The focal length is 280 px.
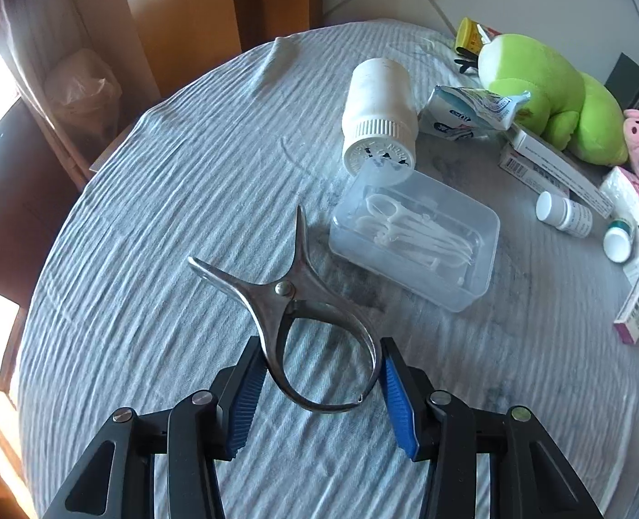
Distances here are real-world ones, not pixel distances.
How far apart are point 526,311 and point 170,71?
0.77 metres

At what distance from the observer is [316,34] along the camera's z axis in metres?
0.32

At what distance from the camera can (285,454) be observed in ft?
0.37

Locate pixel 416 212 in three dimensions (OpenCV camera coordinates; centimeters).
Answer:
(5.9, -2.9, 16.4)

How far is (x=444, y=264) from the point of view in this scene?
0.15m

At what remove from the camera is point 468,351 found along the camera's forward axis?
0.14 meters

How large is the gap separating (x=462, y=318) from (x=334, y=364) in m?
0.08

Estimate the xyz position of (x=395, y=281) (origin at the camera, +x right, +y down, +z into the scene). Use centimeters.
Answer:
(4.1, 1.2, 14.9)

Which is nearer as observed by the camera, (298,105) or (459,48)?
(298,105)

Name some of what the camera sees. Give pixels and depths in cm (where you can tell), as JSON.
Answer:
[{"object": "worktop", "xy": [145, 214], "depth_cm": 17.5}, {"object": "clear plastic rectangular container", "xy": [418, 250]}, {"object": "steel scissors", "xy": [291, 305], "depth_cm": 12.4}, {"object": "white plastic bottle", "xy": [380, 118], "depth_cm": 14.7}]

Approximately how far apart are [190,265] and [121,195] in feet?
0.36

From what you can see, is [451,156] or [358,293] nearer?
[358,293]

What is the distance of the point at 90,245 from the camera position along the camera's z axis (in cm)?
16.5

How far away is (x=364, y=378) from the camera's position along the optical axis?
13.0 cm

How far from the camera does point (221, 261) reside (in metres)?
0.16

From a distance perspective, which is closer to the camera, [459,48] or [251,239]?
[251,239]

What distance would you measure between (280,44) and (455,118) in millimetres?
256

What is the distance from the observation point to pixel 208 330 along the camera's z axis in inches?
5.53
